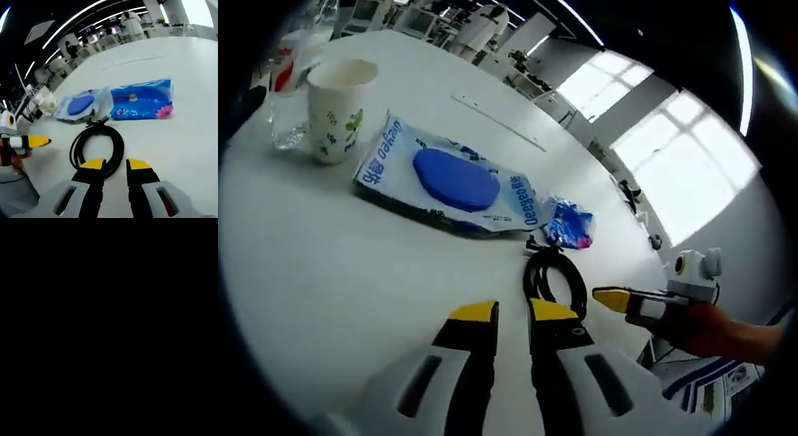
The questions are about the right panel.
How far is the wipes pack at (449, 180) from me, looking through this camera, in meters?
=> around 0.185 m
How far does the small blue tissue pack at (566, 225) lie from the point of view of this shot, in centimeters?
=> around 31.8 cm
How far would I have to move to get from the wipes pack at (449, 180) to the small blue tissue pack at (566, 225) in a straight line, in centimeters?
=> around 21.3 cm
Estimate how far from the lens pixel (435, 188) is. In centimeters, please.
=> around 16.9 cm
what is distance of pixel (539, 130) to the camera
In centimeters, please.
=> around 60.7 cm
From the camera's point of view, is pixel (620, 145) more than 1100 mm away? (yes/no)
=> yes
